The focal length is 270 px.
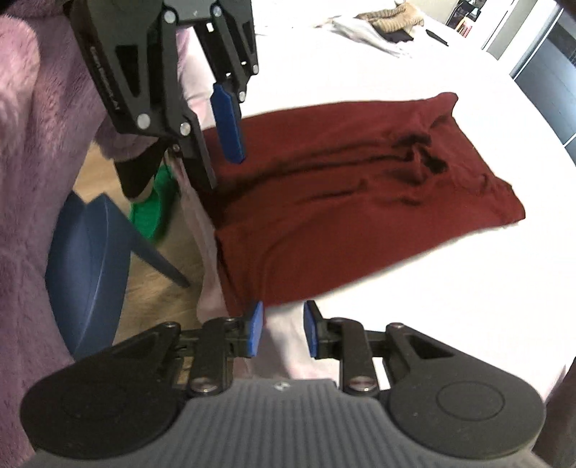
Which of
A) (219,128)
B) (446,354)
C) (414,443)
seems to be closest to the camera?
(414,443)

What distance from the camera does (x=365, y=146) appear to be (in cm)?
27.1

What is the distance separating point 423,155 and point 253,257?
23.1cm

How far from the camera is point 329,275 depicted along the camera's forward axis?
0.671 feet

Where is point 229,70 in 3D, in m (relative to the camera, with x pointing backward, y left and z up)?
(-0.150, 0.038, 0.115)

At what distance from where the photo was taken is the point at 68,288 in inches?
7.53

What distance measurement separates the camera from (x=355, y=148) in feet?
0.87

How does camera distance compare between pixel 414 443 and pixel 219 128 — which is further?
pixel 219 128

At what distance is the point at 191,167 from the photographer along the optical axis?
0.16m

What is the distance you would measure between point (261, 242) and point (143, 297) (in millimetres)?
574

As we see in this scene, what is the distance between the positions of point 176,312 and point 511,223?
739 mm

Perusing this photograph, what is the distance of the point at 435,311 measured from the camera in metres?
0.22

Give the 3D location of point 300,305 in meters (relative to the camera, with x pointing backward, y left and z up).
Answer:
(-0.203, -0.011, -0.049)

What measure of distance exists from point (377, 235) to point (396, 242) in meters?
0.02

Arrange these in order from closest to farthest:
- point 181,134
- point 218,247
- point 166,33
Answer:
1. point 166,33
2. point 181,134
3. point 218,247

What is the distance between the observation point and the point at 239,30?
0.14 metres

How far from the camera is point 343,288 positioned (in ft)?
0.69

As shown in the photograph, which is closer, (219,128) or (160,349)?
(160,349)

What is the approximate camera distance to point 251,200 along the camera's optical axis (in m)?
0.23

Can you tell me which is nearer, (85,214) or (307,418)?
(307,418)

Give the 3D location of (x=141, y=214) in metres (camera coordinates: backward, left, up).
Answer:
(-0.652, 0.393, 0.076)

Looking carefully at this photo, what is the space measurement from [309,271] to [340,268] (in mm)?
25

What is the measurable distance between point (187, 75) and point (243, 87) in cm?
19.7
